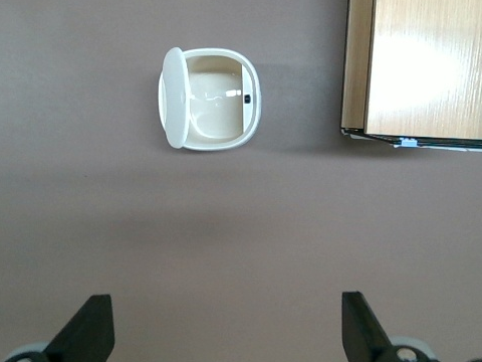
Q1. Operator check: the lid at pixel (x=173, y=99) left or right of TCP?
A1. Looks like left.

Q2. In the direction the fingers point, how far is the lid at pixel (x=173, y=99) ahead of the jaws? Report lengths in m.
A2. 0.340 m in the pointing direction.

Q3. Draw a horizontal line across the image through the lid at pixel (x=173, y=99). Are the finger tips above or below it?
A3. The finger tips appear below the lid at pixel (x=173, y=99) in the image.

